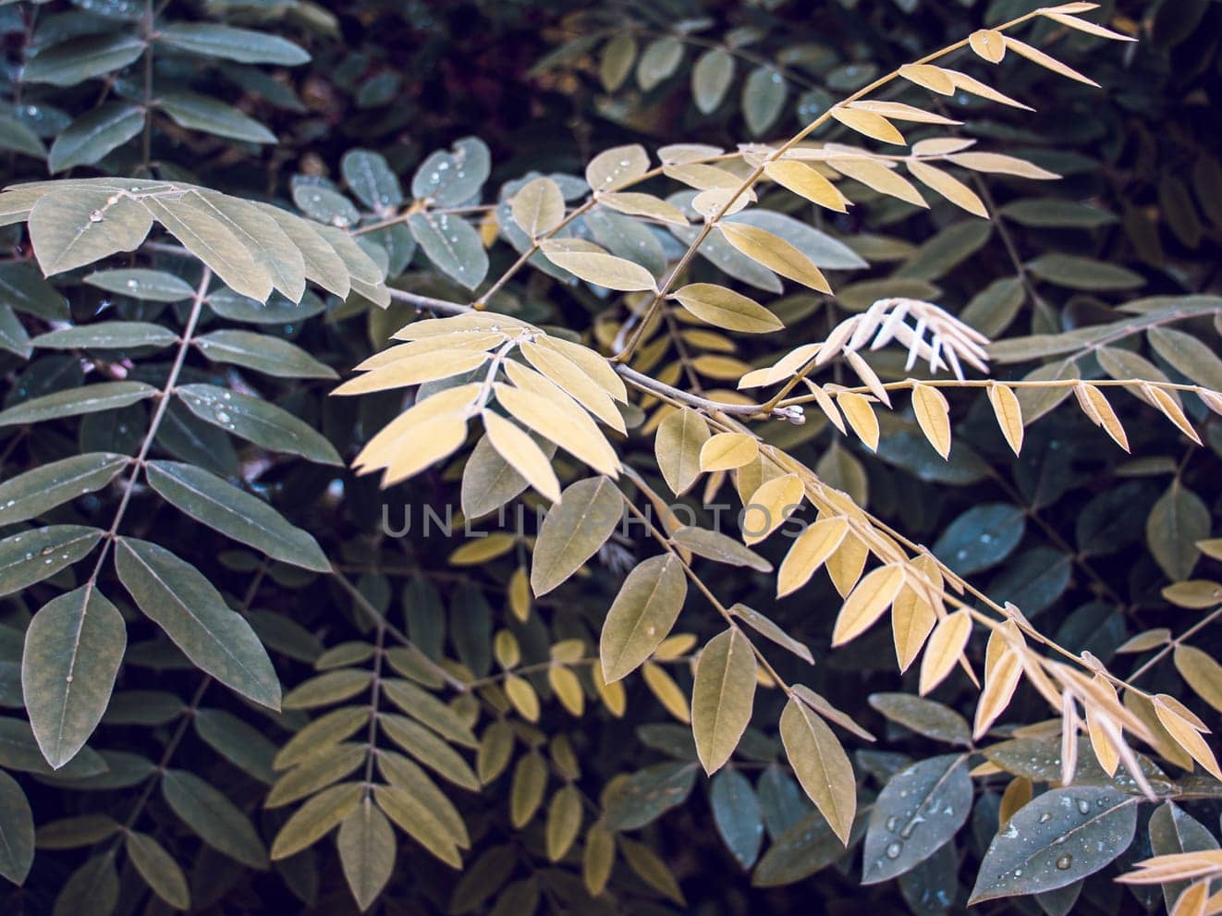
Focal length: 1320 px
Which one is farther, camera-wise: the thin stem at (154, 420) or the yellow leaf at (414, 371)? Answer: The thin stem is the more distant one.
